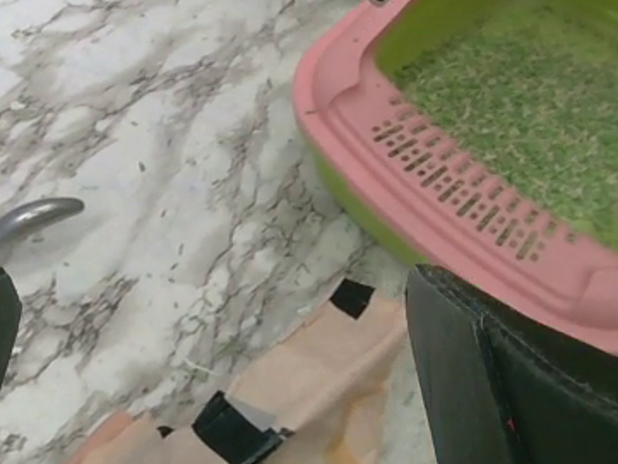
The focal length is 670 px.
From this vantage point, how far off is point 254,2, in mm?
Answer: 594 mm
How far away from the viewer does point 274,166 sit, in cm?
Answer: 51.1 cm
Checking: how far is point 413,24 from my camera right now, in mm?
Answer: 538 mm
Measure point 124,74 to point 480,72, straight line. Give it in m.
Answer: 0.295 m
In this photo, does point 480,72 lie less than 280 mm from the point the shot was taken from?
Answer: no
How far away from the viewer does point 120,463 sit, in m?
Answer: 0.278 m
